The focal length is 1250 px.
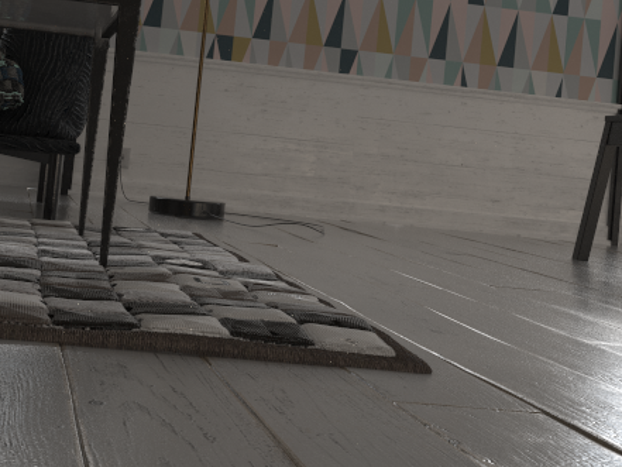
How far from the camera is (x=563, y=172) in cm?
538

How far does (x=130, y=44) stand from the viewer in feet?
6.58

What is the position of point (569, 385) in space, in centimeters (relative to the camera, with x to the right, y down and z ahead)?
(28, 17, 144)

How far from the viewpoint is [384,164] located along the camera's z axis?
5.20m

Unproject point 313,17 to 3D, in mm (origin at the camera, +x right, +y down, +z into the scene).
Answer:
(14, -885, 5088)

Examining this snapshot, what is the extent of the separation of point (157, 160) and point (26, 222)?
6.94 ft

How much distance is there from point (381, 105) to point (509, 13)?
2.25ft

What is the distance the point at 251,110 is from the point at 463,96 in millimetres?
898

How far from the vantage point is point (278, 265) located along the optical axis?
261cm

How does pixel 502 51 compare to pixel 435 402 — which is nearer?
pixel 435 402

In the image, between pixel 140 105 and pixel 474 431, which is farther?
pixel 140 105

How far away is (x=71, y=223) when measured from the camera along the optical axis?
9.93 feet

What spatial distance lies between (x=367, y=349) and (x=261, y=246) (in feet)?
5.65

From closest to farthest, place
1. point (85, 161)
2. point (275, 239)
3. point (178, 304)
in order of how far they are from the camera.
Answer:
point (178, 304), point (85, 161), point (275, 239)

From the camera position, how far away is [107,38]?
8.78 ft

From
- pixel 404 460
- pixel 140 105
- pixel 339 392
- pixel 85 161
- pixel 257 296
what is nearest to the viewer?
pixel 404 460

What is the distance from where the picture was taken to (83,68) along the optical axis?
3304mm

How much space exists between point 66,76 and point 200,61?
0.98 meters

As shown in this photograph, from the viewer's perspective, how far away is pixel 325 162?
5140mm

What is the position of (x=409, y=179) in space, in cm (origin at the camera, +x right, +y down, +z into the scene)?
(41, -23, 523)

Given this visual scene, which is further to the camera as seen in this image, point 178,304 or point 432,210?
point 432,210

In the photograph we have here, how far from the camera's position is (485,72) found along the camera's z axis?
5273 mm

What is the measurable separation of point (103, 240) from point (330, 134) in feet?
10.4
